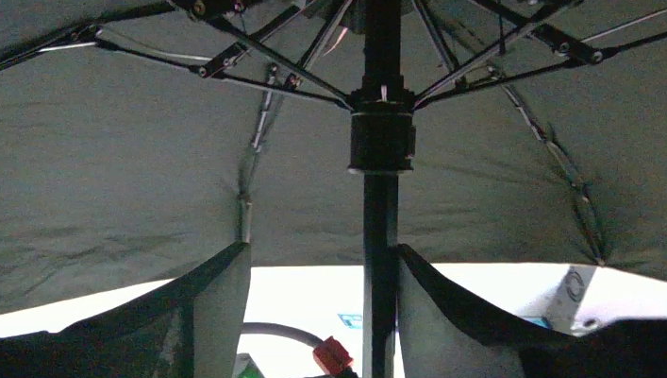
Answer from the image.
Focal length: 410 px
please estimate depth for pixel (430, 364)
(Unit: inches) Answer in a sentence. Pixel (430, 364) has a depth from the camera of 3.4 inches.
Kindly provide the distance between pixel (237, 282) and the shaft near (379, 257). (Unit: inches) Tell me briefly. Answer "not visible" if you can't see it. Straight-line distance, pixel (237, 282) to the shaft near (379, 257): 1.8 inches.
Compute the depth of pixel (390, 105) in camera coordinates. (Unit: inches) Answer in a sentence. Pixel (390, 105) is at a depth of 5.1 inches.
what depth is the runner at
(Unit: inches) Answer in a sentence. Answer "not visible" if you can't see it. In this image, the depth of the runner is roughly 5.1 inches.
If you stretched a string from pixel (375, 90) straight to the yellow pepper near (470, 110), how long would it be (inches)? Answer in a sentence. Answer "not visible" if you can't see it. not visible
